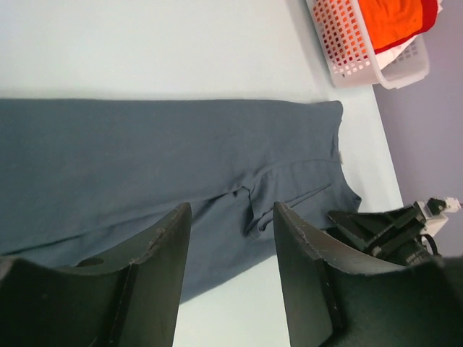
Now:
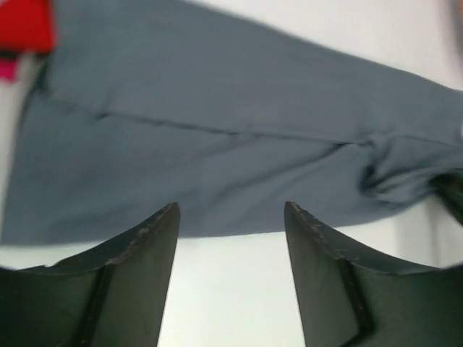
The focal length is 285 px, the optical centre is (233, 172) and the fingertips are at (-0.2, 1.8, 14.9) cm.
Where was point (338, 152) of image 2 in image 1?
[211, 209]
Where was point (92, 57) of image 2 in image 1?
out of view
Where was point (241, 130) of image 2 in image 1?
[87, 230]
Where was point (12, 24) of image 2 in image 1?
out of view
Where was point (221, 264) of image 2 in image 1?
out of view
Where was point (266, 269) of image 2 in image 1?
out of view
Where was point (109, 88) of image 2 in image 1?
out of view
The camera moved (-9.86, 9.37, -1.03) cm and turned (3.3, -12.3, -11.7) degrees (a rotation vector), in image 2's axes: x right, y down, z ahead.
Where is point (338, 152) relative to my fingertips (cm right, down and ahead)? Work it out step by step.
Match in image 1: (211, 209)
Lens distortion: small
Corrected for the turn = (211, 209) rotated by (-3.3, 12.3, 11.7) degrees = (263, 227)
Disparity in x = 263 − 338 = -75 px
Pixels from centre = 263 − 233 = 30 px
Depth = (focal length × move right − pixels from centre × move ahead) ÷ disparity = (285 × (-9.86) − 30 × (-1.03)) ÷ (-75) = (-2810.1 − (-30.9)) ÷ (-75) = -2779.2 ÷ (-75) = 37.1 cm
Right of the camera ≈ 13.8 cm
Down from the camera ≈ -2.7 cm
Offset = (right, down, depth) − fingertips = (13.8, -2.7, 37.1) − (-0.2, 1.8, 14.9) = (14.0, -4.5, 22.2) cm
If I closed now, would that point be between the fingertips? no
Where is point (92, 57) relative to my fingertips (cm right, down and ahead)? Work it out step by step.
Match in image 1: out of view, so can't triangulate
Depth by eye ≈ 24.9 cm
Right of the camera = (x − centre x) × depth ÷ focal length = (92 − 233) × 24.9 ÷ 285 = -12.3 cm
Down from the camera = (y − centre y) × depth ÷ focal length = (57 − 172) × 24.9 ÷ 285 = -10.0 cm
Offset = (right, down, depth) − fingertips = (-12.3, -10.0, 24.9) − (-0.2, 1.8, 14.9) = (-12.1, -11.8, 10.0) cm
If I closed now, would that point be between the fingertips? no
